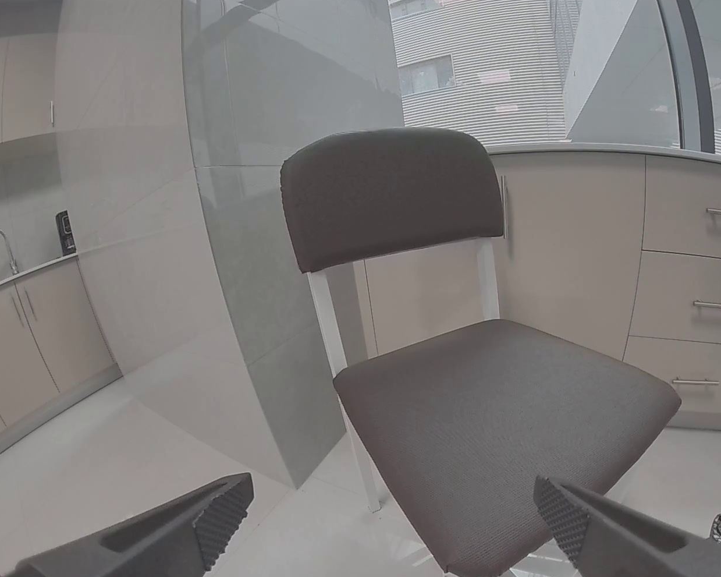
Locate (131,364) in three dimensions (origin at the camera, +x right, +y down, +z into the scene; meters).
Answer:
(-0.984, 0.288, 1.097)

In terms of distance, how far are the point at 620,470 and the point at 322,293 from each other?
0.446 meters

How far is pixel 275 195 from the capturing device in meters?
0.670

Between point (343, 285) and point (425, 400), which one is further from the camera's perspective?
point (343, 285)

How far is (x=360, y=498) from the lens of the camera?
0.662 meters

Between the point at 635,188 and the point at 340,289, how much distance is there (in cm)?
81.3

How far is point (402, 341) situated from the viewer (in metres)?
0.948

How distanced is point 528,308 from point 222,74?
2.895 feet

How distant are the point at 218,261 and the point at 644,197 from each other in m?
0.915

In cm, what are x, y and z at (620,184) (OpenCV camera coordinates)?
(57.6, -25.8, 53.0)

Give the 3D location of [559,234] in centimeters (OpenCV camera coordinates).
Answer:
(47.2, -14.4, 63.7)

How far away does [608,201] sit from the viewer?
55.5cm

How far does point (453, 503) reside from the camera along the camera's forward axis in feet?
0.647

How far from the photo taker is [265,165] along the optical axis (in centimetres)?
63.6

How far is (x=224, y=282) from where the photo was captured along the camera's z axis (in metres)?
0.562

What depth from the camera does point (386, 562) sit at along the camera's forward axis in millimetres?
478

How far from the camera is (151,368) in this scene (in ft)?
3.134

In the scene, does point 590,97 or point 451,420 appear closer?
point 451,420

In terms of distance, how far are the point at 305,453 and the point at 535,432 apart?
672mm

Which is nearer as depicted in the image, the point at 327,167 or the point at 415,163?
the point at 327,167

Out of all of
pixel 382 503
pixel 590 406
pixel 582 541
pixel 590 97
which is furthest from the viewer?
pixel 590 97

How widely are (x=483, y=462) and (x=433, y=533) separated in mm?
82

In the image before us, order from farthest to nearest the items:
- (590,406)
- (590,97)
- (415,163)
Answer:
(590,97)
(415,163)
(590,406)
